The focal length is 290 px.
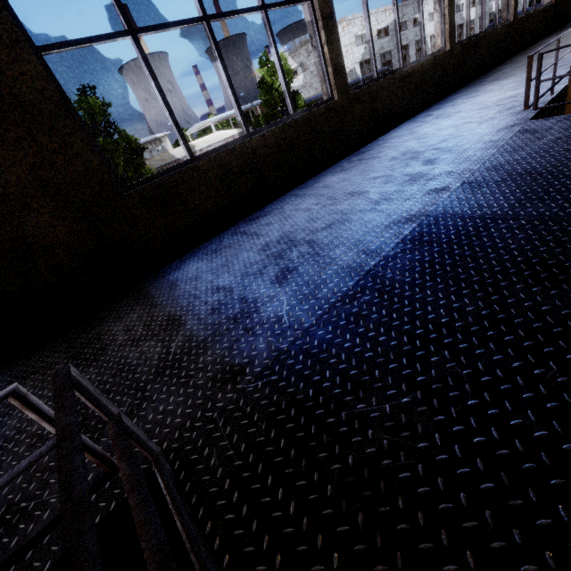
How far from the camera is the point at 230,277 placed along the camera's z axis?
2.68 metres

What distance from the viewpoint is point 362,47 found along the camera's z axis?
34.9 metres

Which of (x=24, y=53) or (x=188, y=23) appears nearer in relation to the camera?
(x=24, y=53)

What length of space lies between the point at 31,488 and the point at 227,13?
481 centimetres

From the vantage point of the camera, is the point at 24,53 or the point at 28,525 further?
the point at 24,53

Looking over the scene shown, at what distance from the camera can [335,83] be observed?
4.66m

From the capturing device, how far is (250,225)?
379 cm

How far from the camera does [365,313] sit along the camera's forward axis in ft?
5.43

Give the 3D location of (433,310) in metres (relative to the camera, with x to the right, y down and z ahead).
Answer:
(0.78, 0.13, 1.50)

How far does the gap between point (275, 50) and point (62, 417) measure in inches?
191

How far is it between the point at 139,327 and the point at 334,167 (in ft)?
13.1

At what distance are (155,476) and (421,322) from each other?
1.46 m

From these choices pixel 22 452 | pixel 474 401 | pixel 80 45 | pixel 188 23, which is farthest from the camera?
pixel 188 23

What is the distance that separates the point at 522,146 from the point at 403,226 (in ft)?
5.77

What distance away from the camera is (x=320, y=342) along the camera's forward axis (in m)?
1.59

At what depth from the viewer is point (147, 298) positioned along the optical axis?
9.59ft

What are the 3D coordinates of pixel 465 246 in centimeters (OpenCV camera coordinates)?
(117, -25, 186)

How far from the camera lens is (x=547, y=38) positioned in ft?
32.1

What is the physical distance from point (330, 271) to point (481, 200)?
1.35 meters

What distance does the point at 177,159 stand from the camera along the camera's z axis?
23.3m

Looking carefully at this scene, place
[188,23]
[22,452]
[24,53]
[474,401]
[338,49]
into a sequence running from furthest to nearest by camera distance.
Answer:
[338,49] > [188,23] > [24,53] > [22,452] > [474,401]

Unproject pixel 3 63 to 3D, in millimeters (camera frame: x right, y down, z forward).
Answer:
(-2357, -1850, 2383)

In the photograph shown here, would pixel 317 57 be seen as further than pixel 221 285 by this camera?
Yes
